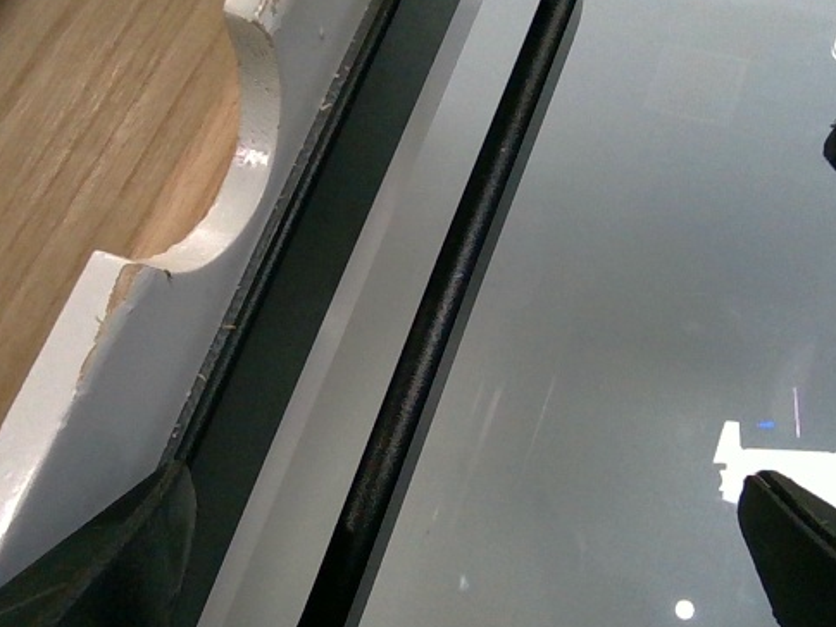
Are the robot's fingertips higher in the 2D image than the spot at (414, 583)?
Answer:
Yes.
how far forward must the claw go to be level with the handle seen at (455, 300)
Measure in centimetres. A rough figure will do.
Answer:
Approximately 3 cm.
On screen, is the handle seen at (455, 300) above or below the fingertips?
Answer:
Above.
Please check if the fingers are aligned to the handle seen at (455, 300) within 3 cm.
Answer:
Yes.
